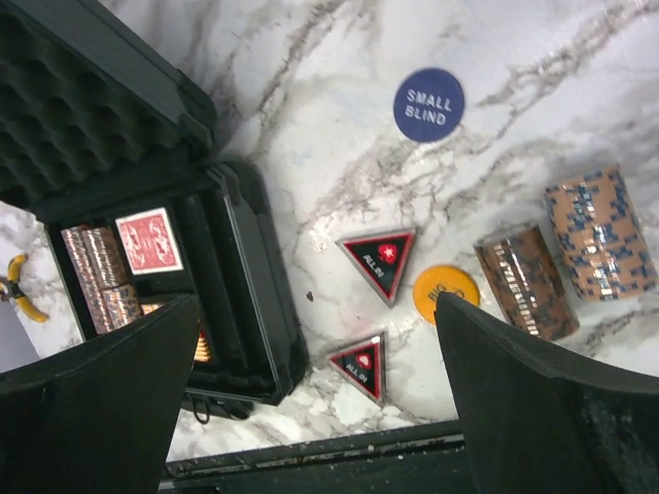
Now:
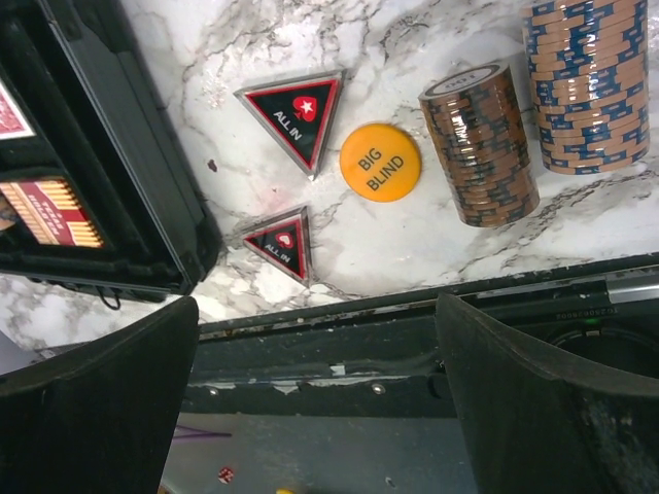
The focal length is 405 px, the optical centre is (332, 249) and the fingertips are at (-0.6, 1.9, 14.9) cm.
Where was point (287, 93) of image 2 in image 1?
[374, 242]
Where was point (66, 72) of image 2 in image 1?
[222, 227]
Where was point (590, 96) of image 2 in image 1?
[597, 243]
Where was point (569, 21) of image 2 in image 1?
[571, 196]
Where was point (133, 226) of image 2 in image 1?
[239, 344]
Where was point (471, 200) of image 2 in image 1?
[519, 321]
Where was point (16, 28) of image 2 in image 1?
[193, 199]
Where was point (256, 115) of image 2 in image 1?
[350, 258]
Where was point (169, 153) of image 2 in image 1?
[279, 285]
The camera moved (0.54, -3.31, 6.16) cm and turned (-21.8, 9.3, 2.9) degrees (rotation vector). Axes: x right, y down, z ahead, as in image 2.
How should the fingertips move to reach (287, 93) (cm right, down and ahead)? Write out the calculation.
Match in image 1: (374, 242)
Lens distortion: small, but the parallax is too slight for a reliable depth
Depth ≈ 22.7 cm
Right of the camera = (x - centre x) · depth / focal length = (287 - 332) · 22.7 / 405 = -2.5 cm
Down from the camera = (y - centre y) · depth / focal length = (93 - 249) · 22.7 / 405 = -8.7 cm
Offset = (right, down, depth) - fingertips = (-2.5, -8.7, 22.7) - (-0.6, 1.9, 14.9) = (-1.9, -10.6, 7.8) cm
Would closing now pinch that exact spot? no
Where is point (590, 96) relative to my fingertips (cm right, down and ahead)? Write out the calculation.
Match in image 1: (597, 243)
Lens distortion: small
With the camera's turn undone = (597, 243) rotated by (21.8, -9.3, -2.9) degrees = (524, 76)
Disparity in x = 524 - 590 = -66 px
Pixels from centre = 524 - 332 = 192 px
Depth = (focal length · move right - pixels from centre · move ahead) / disparity = (405 · 0.54 - 192 · 6.16) / (-66) = (218.7 - 1182.72) / (-66) = -964.02 / (-66) = 14.6 cm
Right of the camera = (x - centre x) · depth / focal length = (590 - 332) · 14.6 / 405 = 9.3 cm
Down from the camera = (y - centre y) · depth / focal length = (96 - 249) · 14.6 / 405 = -5.5 cm
Offset = (right, down, depth) - fingertips = (9.3, -5.5, 14.6) - (-0.6, 1.9, 14.9) = (9.9, -7.4, -0.3) cm
Would closing now pinch that exact spot? no
